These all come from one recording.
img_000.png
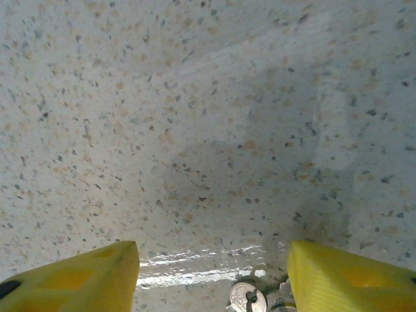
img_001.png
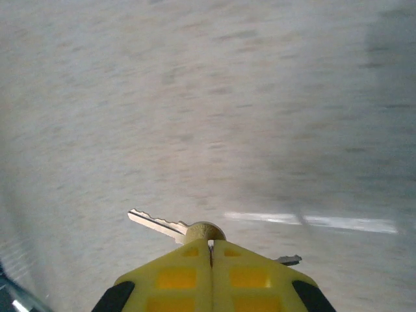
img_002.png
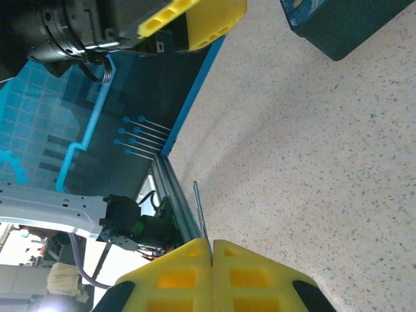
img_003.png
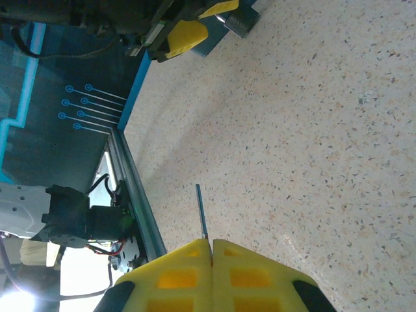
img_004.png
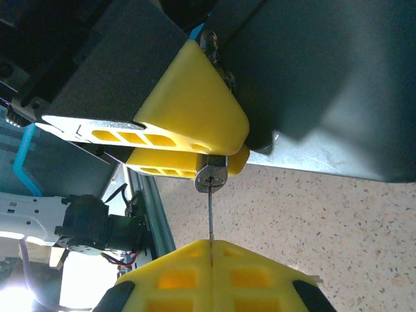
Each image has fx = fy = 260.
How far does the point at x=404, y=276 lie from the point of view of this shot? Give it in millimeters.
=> Approx. 168 millimetres
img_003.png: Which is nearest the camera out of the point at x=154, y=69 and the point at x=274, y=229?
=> The point at x=274, y=229
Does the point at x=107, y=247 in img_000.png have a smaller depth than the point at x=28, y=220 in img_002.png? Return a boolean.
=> True
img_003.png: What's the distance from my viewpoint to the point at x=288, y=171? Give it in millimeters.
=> Approx. 221 millimetres
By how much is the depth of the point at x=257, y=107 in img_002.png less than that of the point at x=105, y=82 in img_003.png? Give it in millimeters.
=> 215 millimetres
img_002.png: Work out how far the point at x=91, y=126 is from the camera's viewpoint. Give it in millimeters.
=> Approx. 703 millimetres
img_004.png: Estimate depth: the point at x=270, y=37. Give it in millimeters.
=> Approx. 81 millimetres
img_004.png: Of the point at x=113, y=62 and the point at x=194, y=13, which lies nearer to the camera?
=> The point at x=113, y=62
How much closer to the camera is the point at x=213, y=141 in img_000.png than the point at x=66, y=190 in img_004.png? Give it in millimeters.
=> 644 millimetres
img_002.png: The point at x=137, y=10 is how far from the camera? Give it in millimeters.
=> Approx. 142 millimetres
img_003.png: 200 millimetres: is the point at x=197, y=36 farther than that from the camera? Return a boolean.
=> True
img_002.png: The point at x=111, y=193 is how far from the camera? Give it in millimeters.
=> Approx. 814 millimetres
